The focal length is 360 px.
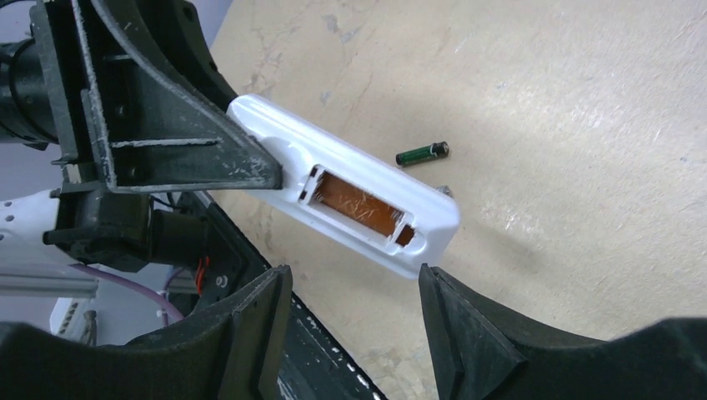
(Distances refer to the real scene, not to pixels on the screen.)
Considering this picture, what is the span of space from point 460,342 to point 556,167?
170mm

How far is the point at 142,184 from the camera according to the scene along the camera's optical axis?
0.180m

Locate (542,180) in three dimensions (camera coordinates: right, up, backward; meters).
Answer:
(0.116, 0.016, -0.230)

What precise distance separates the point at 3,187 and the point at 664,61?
2.584 feet

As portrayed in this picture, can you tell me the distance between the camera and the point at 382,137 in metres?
0.322

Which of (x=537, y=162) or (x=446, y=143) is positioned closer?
(x=537, y=162)

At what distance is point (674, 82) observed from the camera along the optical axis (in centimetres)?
19.8

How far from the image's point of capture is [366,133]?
335mm

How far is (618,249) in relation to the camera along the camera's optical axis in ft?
0.646

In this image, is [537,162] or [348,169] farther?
[537,162]

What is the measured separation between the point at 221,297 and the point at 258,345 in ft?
1.054

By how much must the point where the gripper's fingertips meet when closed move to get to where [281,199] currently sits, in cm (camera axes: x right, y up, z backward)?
(-3.8, 2.9, -3.6)

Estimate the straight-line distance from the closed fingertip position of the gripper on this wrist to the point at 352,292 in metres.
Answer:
0.163

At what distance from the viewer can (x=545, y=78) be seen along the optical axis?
24.3cm

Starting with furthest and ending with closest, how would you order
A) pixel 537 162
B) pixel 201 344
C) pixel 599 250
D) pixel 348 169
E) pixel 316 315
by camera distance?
pixel 316 315
pixel 537 162
pixel 599 250
pixel 348 169
pixel 201 344

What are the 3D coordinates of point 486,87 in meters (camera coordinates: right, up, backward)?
(0.094, 0.087, -0.269)

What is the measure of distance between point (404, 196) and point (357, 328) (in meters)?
0.159

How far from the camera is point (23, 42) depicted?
0.599 ft

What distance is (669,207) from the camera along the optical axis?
0.188 metres

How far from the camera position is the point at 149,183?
18.1 centimetres

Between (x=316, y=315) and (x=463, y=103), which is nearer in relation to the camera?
(x=463, y=103)

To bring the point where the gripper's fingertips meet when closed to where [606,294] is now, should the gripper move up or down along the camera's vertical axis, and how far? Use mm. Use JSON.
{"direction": "down", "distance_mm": 23}

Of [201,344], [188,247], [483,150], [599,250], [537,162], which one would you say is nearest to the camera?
[201,344]

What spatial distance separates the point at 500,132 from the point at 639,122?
0.078 meters

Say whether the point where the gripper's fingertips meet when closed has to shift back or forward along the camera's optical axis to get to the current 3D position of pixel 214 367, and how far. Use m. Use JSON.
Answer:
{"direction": "back", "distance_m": 0.072}

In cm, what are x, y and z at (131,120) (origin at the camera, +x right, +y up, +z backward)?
(-11.1, 4.1, -17.4)

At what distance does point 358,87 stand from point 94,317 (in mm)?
610
